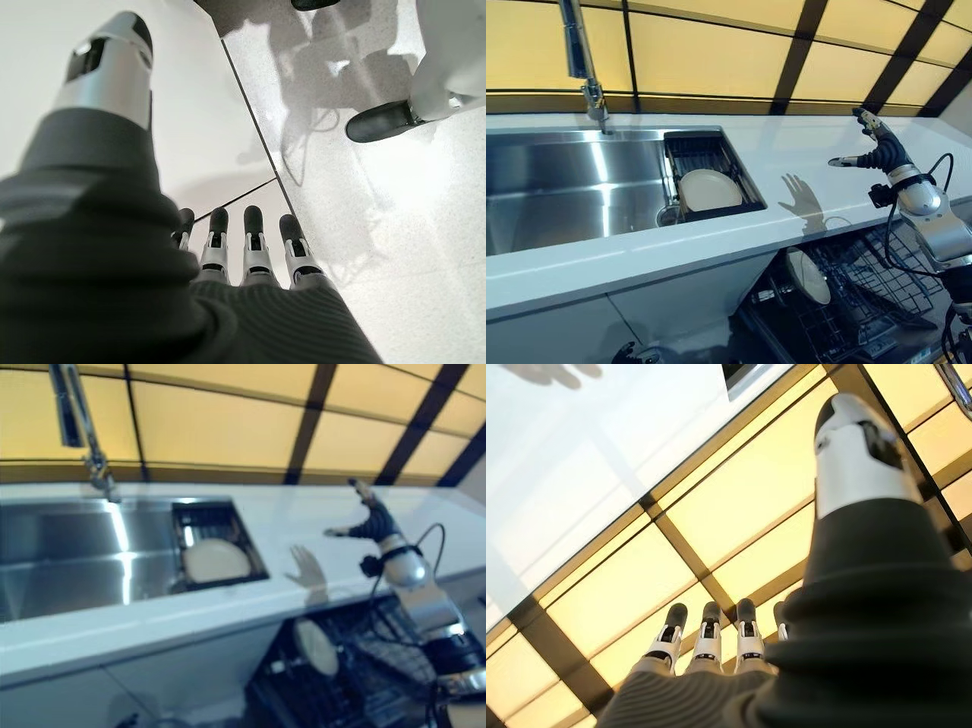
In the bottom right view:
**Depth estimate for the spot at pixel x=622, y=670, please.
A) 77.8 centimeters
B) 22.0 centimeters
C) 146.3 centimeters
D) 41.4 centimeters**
A

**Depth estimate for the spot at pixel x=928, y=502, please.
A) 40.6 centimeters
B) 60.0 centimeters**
B

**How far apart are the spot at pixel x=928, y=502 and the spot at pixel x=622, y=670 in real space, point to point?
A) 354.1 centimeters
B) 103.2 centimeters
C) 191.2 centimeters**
B

